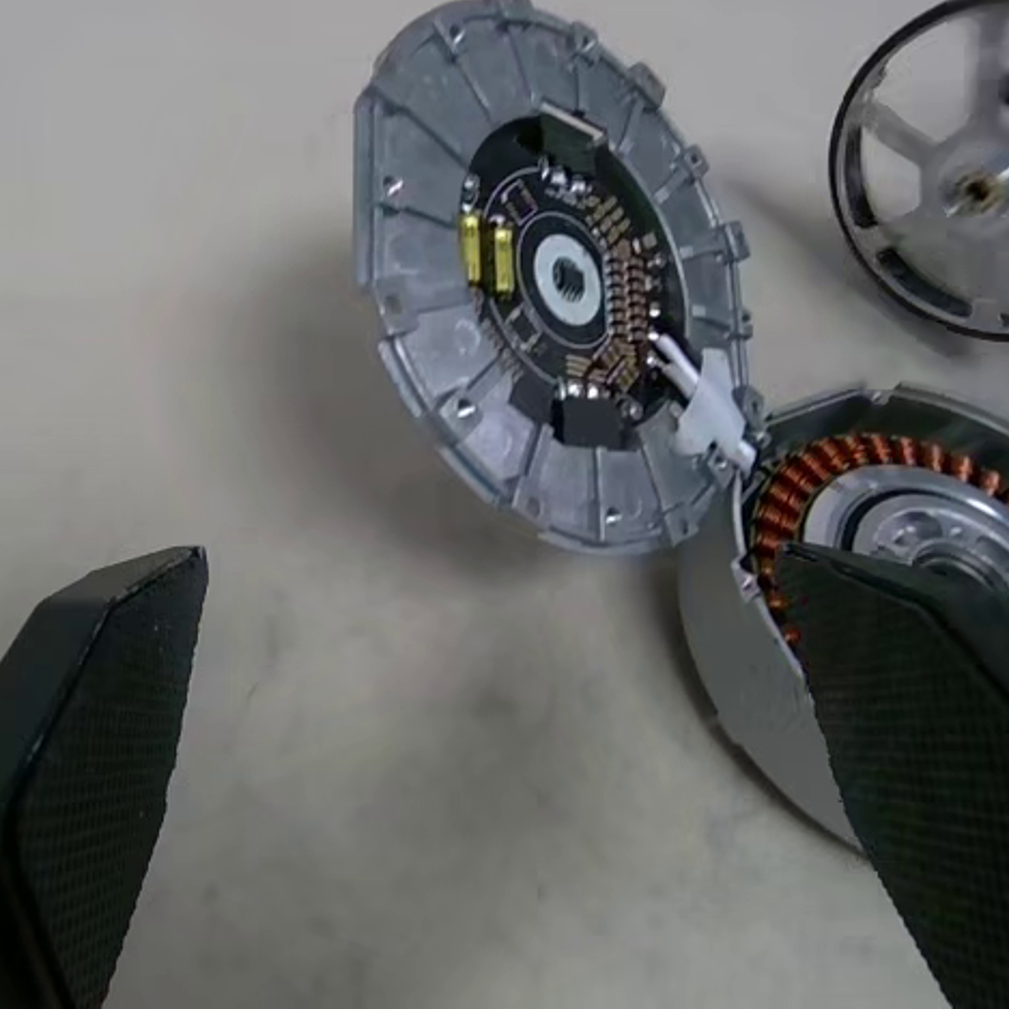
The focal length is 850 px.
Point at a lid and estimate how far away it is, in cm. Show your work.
Pixel: (547, 257)
Edges: (420, 20), (685, 536)
Size in pixels = sqrt((685 - 420)^2 + (536 - 20)^2) = 580 px
True size: about 8.9 cm
Distance from the camera = focal length * true size / size in pixels = 850 * 8.9 / 580 = 13.0 cm
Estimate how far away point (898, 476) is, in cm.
16.0
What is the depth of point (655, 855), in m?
0.137
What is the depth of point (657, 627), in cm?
16.3
